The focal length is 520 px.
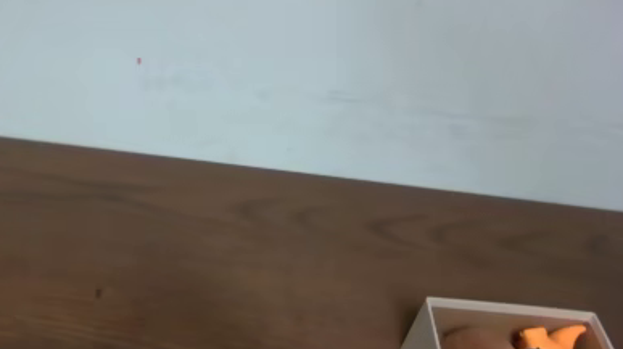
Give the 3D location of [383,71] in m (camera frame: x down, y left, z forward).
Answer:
(-0.139, -0.095, 0.730)

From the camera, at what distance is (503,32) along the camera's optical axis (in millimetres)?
693

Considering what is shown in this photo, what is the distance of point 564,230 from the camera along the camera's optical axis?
0.853 metres

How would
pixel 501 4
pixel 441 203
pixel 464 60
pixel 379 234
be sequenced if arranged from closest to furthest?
pixel 501 4 < pixel 464 60 < pixel 379 234 < pixel 441 203

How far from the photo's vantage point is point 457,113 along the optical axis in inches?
30.53

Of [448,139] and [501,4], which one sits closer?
[501,4]

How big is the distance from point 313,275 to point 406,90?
0.940 ft

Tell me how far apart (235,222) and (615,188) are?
599mm

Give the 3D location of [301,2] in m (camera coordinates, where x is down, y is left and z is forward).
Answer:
(-0.214, 0.014, 0.661)

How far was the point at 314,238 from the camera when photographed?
74.8 cm

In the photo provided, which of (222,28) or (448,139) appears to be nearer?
(222,28)

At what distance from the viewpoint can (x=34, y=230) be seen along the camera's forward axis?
66.9 centimetres

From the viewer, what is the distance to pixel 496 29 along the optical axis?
692mm

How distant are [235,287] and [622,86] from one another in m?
0.578

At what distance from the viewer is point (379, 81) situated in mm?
740

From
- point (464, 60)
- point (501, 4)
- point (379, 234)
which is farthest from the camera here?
point (379, 234)

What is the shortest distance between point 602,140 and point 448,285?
1.048ft

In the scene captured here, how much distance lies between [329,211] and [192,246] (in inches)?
8.50

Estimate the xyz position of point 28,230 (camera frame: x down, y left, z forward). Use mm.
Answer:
(76, 385, 667)

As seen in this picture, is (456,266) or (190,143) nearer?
(456,266)

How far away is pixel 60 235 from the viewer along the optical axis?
0.670 m

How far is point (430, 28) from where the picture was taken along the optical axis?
2.258 feet

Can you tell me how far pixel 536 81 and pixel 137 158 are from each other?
592 mm
